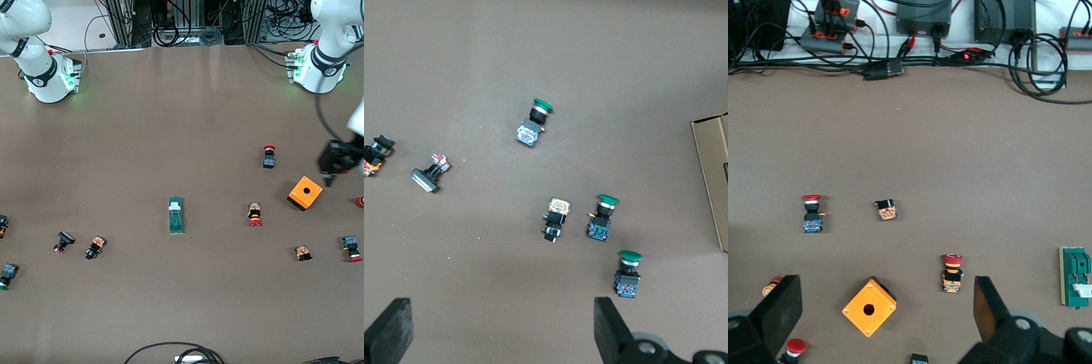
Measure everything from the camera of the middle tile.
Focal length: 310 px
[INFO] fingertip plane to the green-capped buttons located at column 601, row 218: 38 cm
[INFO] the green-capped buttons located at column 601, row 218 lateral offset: 15 cm to the right
